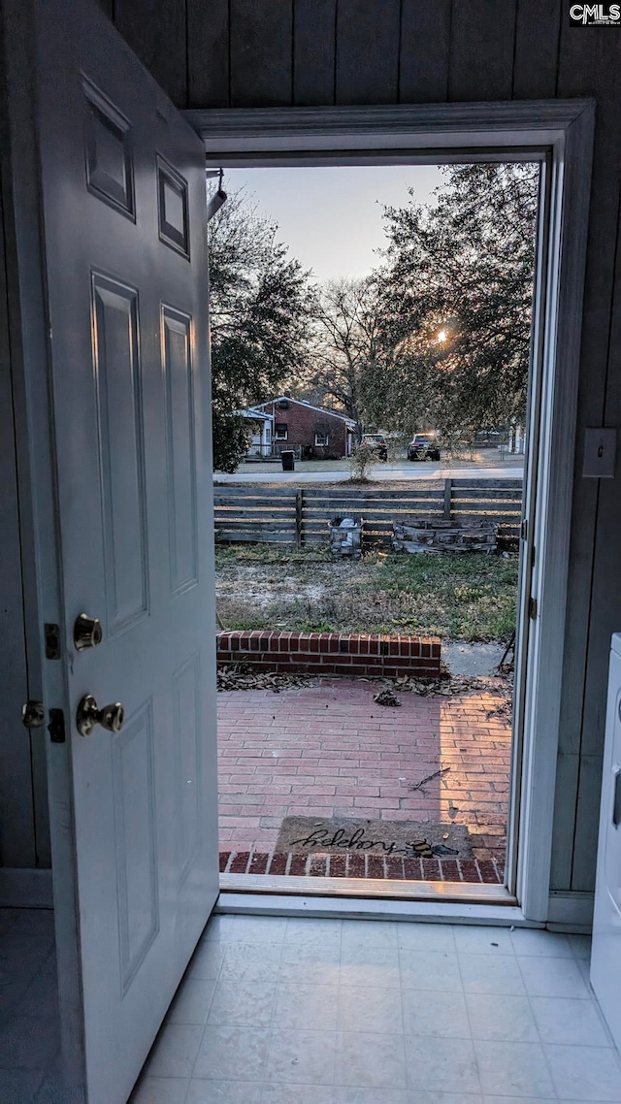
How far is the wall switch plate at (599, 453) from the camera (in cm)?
171.6
